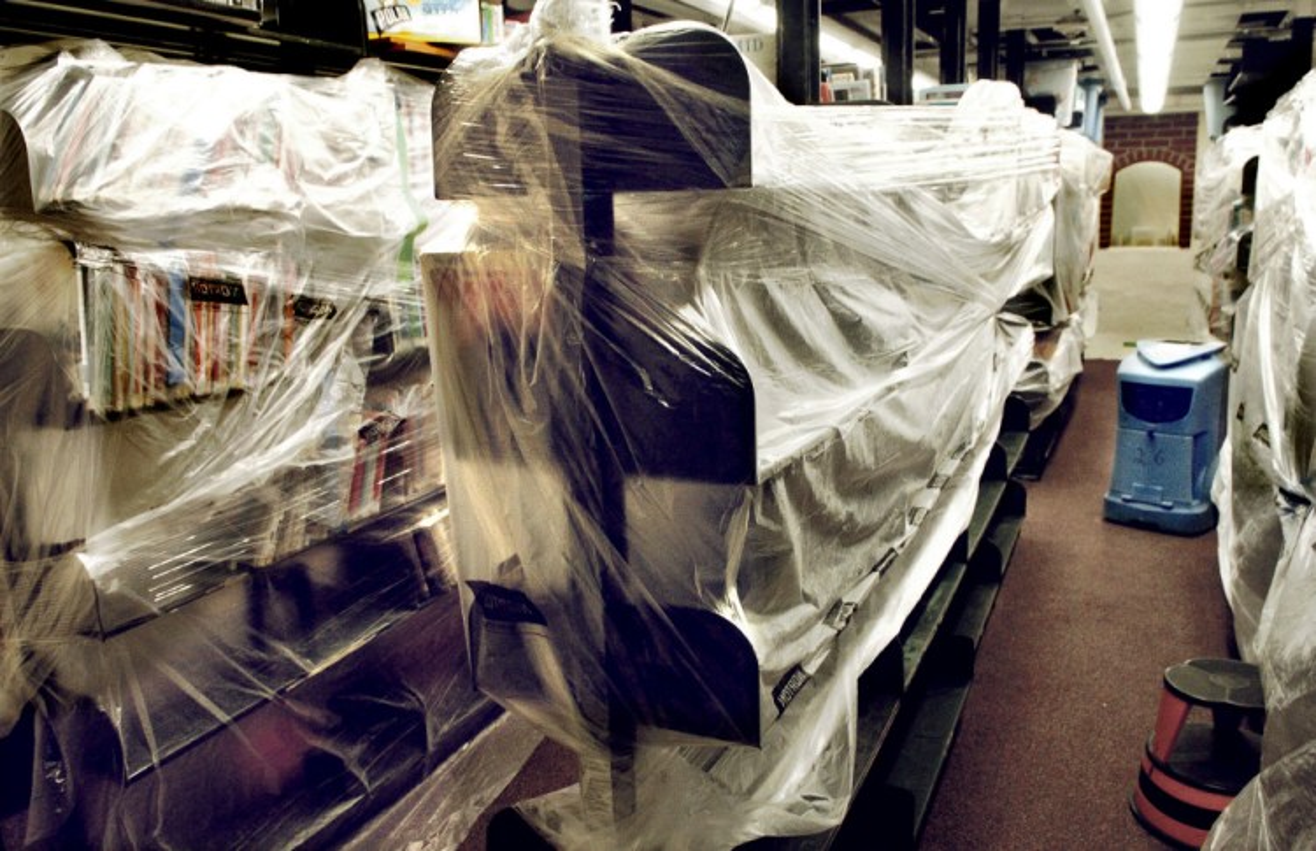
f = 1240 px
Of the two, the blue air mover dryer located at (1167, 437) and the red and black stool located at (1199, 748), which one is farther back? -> the blue air mover dryer
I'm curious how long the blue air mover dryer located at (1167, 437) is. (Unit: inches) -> 24.0 inches
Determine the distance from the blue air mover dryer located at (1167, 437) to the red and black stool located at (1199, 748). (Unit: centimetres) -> 151.2 centimetres
